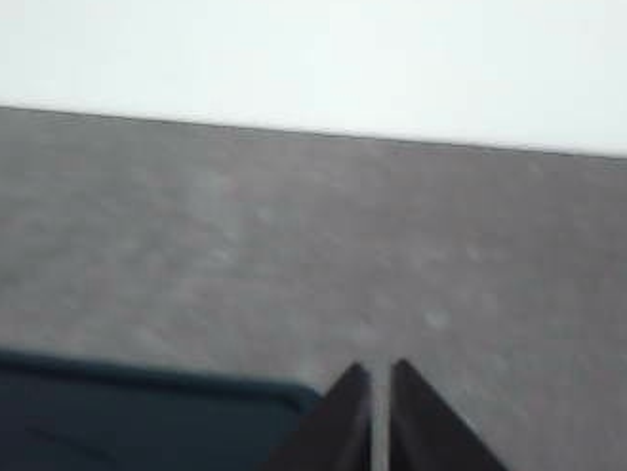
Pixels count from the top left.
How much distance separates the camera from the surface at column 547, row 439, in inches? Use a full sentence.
The range from the camera to the surface at column 547, row 439 is 16.3 inches.
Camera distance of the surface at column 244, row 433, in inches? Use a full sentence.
Relative to the camera, the surface at column 244, row 433 sits at a depth of 16.5 inches.
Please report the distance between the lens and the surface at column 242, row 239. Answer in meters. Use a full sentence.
The range from the camera to the surface at column 242, row 239 is 0.591 meters.
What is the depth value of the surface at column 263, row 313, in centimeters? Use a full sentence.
The camera sees the surface at column 263, row 313 at a depth of 51.1 centimeters.
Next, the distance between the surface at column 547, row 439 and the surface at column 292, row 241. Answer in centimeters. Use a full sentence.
Measured point to point, the surface at column 547, row 439 and the surface at column 292, row 241 are 23.5 centimeters apart.
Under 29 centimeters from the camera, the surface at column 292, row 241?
no
